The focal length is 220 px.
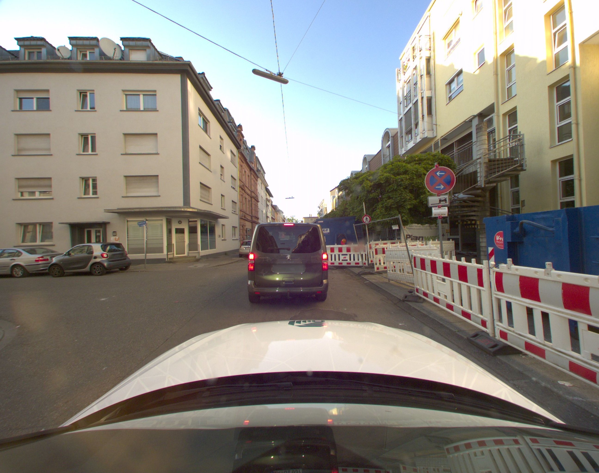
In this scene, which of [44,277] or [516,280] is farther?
[44,277]

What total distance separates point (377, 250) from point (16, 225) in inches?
847

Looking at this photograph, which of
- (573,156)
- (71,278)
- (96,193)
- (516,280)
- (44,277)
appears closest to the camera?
(516,280)

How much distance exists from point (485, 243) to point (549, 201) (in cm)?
712

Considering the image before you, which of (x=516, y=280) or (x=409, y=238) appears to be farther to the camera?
(x=409, y=238)

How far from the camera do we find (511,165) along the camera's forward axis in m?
8.33

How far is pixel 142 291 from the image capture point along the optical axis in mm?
6861

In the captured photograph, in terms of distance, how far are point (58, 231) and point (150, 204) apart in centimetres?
588

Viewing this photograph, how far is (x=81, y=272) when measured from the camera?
34.6 ft

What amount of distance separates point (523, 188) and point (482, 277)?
1003 centimetres

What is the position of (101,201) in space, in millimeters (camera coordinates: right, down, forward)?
(-12803, -2139, 14185)

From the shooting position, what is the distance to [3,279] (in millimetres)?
10177

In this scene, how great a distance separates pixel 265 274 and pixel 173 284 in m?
4.81

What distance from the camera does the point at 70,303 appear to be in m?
5.94

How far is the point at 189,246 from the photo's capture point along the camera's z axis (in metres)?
16.0

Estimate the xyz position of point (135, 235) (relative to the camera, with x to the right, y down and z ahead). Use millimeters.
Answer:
(-10768, 47, 14385)

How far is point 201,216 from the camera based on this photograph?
16.4m

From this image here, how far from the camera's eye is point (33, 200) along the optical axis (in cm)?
1402

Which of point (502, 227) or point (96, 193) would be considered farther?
point (96, 193)

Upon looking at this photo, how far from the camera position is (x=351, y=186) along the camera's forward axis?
37.9ft

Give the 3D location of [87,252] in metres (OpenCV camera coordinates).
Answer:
(-10.21, 0.82, 10.57)

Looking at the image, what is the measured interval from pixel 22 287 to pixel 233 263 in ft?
28.1

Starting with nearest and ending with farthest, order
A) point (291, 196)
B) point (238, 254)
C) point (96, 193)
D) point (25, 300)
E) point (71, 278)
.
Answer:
point (25, 300), point (71, 278), point (96, 193), point (238, 254), point (291, 196)
